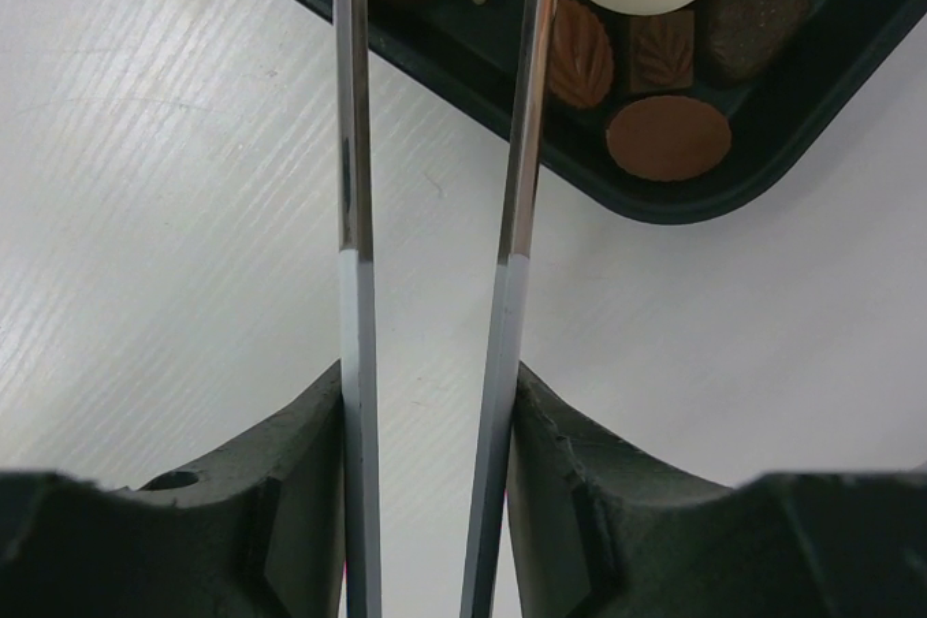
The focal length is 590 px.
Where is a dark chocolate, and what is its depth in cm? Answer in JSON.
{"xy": [580, 73], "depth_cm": 17.0}
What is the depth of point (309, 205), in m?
0.204
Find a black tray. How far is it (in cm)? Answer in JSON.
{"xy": [447, 43], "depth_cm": 17.8}
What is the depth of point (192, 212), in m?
0.208
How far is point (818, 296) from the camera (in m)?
0.205
